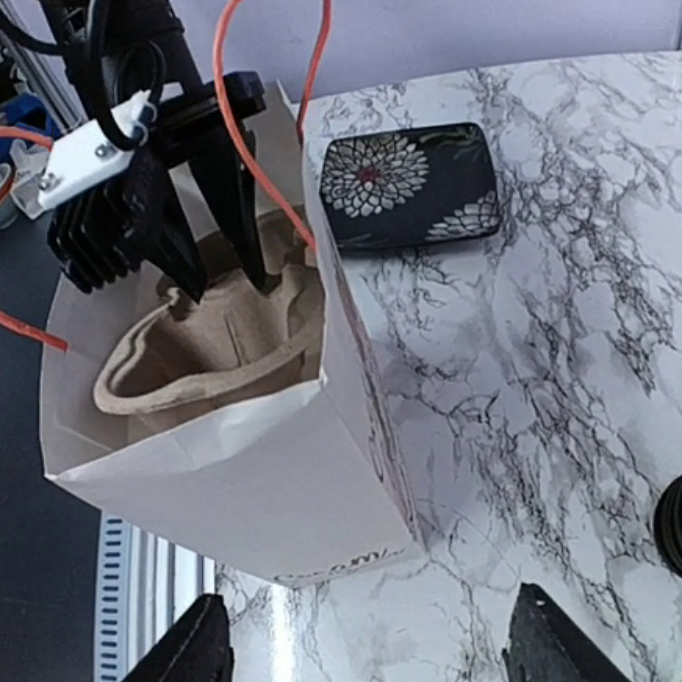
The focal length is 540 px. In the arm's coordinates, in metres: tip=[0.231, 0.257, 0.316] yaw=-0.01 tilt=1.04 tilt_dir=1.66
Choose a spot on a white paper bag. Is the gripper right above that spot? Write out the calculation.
White paper bag: at (285, 485)
Going straight down, the gripper lands at: (440, 646)
Gap right in the image ≈ -0.050 m
Gap up in the image ≈ 0.062 m
Image right, in the arm's axes = (cos(yaw), sin(yaw)) = (cos(-0.01), sin(-0.01)) = (1.000, -0.010)
Image up, in the arm's axes = (-sin(yaw), cos(yaw)) = (0.010, 1.000)
Move = gap right · image right + gap up · image up = -0.050 · (1.000, -0.010) + 0.062 · (0.010, 1.000) = (-0.049, 0.062) m
Goal = tip + move = (0.231, 0.257) + (-0.049, 0.062) = (0.182, 0.319) m
Distance to move = √((-0.049)² + 0.062²) = 0.079 m
Lined up (within 0.02 m)? 0.079 ≥ 0.02, so no
